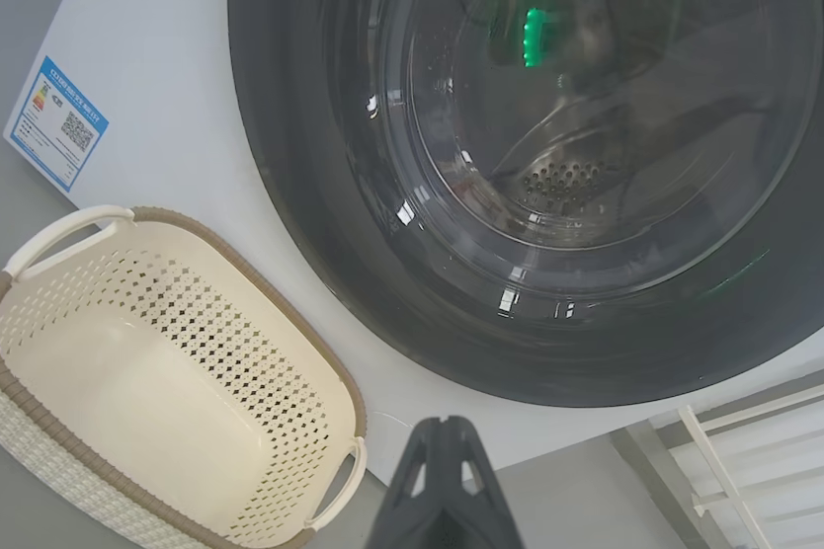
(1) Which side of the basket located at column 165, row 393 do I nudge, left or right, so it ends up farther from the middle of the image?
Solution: right
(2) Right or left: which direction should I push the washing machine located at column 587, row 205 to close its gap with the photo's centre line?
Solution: left
